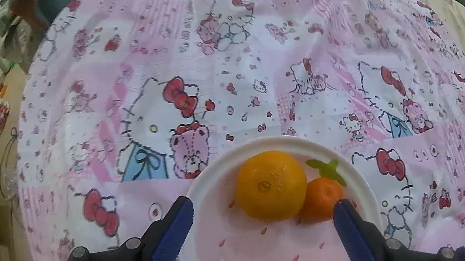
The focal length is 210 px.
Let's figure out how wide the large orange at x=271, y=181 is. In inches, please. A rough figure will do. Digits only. 2
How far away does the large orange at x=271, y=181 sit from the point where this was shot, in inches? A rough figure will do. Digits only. 6
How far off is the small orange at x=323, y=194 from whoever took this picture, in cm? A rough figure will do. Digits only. 19
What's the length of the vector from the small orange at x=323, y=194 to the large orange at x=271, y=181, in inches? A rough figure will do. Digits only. 2
